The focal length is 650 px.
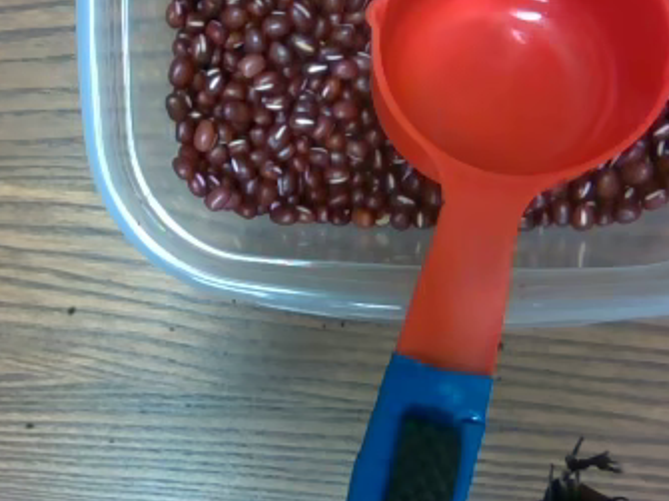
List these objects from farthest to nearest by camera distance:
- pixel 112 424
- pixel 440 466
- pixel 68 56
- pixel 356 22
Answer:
pixel 112 424
pixel 68 56
pixel 356 22
pixel 440 466

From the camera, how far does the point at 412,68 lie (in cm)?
16.0

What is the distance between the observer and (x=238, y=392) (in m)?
0.23

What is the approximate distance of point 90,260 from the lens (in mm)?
221

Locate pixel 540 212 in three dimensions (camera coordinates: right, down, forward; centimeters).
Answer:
(5.4, -1.0, 18.6)

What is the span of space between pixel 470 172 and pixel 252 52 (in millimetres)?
69

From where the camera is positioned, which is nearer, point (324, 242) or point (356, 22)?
point (356, 22)

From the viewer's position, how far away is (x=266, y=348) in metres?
0.23

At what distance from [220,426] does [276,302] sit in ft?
0.32

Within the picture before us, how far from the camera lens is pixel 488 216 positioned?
14.3cm

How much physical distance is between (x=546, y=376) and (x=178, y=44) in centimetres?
15.6

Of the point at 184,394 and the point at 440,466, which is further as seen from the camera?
the point at 184,394

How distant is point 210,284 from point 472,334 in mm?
58

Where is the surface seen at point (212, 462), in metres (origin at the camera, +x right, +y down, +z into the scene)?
(-0.045, 0.078, 0.233)

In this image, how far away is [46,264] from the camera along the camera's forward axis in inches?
8.74

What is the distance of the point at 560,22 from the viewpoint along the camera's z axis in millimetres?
169

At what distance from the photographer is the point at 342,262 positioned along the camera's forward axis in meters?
0.22

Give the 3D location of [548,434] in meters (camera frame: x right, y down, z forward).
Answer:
(0.070, 0.061, 0.228)

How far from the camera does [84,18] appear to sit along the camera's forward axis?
5.36 inches

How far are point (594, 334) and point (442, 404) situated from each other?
0.10 metres

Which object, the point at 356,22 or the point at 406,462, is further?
the point at 356,22

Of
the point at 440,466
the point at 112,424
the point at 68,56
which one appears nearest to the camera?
the point at 440,466

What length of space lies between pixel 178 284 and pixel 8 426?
92 millimetres
